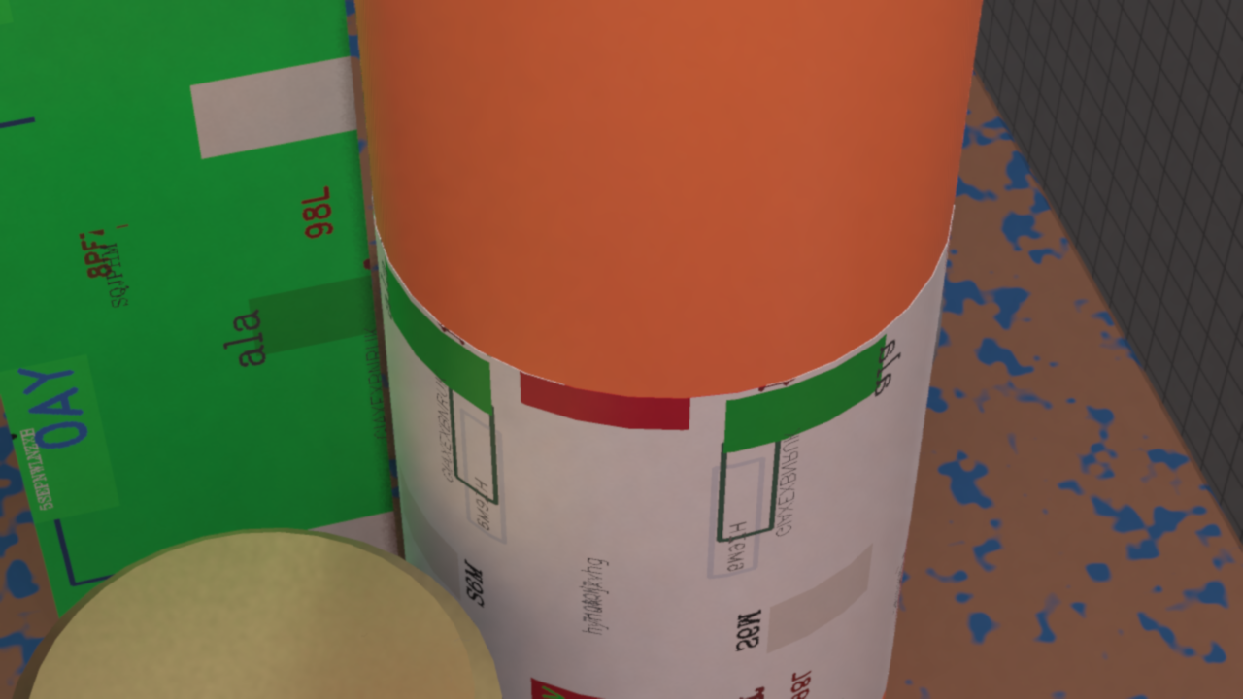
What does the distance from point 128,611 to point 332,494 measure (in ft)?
0.390

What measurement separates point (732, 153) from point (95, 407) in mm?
185

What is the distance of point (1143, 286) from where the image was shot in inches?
47.49

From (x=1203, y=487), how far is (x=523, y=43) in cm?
27.8

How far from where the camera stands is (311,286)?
0.464 meters

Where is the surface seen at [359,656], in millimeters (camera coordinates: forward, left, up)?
(385, 39, -46)

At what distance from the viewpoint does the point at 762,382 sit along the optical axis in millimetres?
361

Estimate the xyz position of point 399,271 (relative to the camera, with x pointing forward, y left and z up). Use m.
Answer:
(0.374, 0.032, 0.011)

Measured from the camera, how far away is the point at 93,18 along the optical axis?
407 mm

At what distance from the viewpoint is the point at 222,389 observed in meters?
0.477

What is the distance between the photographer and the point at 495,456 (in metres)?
0.381

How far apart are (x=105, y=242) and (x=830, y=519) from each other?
138 mm

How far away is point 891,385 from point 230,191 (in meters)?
0.127

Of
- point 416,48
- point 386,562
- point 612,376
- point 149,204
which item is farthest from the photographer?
point 149,204

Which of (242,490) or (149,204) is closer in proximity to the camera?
(149,204)

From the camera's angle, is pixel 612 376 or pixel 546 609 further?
pixel 546 609

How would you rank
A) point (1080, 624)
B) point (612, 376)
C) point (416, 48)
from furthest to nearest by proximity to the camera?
point (1080, 624) → point (612, 376) → point (416, 48)

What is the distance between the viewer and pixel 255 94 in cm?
42.8

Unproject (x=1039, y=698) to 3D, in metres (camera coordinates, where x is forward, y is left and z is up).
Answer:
(0.513, -0.084, -0.070)

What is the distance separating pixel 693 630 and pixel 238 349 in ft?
0.379

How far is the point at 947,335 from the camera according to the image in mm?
580

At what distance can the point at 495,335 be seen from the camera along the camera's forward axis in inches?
14.21

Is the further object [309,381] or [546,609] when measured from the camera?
[309,381]
